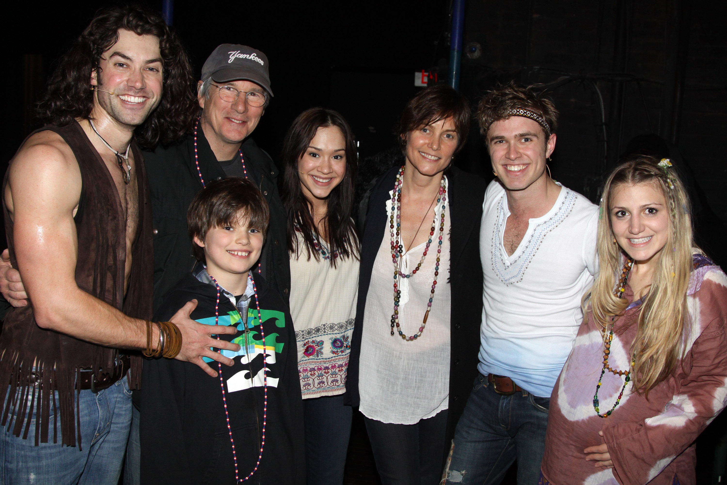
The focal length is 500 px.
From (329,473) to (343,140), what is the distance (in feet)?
5.20

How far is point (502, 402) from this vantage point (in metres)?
2.13

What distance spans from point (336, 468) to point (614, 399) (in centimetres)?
130

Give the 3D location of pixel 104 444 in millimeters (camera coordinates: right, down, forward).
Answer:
(-960, 747, 1856)

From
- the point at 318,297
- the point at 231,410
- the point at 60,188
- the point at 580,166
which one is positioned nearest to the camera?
the point at 60,188

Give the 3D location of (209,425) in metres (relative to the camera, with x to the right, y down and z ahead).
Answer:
(-0.55, 0.66, 1.80)

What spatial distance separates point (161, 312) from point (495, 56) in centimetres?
428

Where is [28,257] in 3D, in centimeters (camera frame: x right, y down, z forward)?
(-100, 5, 150)

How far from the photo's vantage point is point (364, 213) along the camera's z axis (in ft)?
8.55

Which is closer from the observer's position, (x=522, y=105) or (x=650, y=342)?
(x=650, y=342)

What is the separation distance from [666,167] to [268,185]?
5.42 feet

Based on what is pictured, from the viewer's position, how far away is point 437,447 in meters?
2.37

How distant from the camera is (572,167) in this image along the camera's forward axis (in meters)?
5.00

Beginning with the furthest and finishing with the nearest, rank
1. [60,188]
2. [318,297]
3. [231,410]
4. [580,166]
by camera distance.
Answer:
1. [580,166]
2. [318,297]
3. [231,410]
4. [60,188]

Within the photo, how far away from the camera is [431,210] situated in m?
2.47

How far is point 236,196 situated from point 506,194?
1199mm

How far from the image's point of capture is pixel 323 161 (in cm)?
237

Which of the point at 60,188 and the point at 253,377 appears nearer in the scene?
the point at 60,188

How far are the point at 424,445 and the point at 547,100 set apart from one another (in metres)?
1.69

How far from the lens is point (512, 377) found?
2105 millimetres

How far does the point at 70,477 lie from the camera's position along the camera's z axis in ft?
5.61

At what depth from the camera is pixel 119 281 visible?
1.80 meters

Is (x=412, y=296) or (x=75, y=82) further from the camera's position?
(x=412, y=296)
